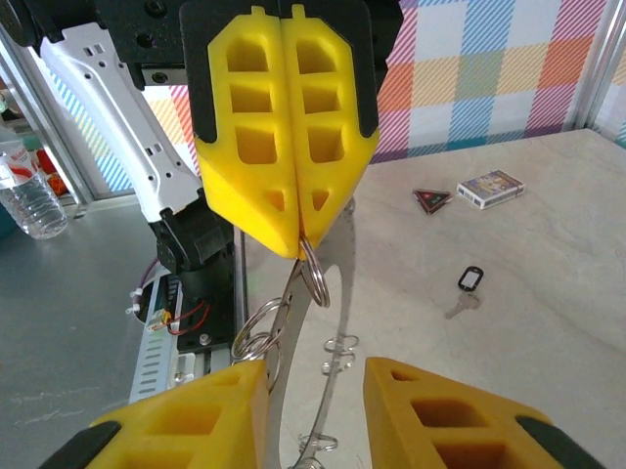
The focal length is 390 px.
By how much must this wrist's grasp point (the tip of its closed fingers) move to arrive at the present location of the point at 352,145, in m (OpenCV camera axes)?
(0.010, -0.060, 0.012)

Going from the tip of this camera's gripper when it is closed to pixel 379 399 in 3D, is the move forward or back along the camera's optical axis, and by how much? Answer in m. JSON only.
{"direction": "back", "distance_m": 0.018}

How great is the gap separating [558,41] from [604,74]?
12.3 centimetres

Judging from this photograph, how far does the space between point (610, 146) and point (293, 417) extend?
2.477 ft

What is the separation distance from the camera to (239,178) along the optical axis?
9.8 centimetres

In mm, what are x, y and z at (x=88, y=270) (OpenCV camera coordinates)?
(-336, 52, 583)

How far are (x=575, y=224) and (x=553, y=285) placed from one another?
14.4 cm

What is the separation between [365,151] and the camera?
10.5cm

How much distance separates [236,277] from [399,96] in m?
0.466

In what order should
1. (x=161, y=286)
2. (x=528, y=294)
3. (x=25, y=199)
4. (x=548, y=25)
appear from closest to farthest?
1. (x=528, y=294)
2. (x=161, y=286)
3. (x=25, y=199)
4. (x=548, y=25)

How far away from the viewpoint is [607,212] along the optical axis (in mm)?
572

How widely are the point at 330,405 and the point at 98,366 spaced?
0.911 ft

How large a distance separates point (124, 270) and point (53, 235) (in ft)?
0.622

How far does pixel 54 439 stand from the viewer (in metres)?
0.389

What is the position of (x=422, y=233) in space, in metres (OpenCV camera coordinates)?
(0.171, -0.004, 0.578)

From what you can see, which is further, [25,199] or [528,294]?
[25,199]

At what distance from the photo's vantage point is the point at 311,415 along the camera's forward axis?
15.07 inches

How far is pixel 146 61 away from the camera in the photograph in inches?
5.20

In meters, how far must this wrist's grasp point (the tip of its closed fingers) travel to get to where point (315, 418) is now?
0.323

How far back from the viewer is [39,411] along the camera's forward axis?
16.24 inches

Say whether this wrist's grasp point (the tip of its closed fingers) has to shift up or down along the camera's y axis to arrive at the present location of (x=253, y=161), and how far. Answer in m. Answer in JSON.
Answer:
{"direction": "up", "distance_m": 0.056}

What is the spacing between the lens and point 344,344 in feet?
1.452

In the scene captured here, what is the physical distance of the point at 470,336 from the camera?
0.435m

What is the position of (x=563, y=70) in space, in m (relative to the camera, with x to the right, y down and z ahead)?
(0.503, -0.326, 0.750)

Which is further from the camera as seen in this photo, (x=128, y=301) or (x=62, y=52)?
(x=128, y=301)

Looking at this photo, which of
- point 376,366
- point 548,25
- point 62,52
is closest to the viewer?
point 376,366
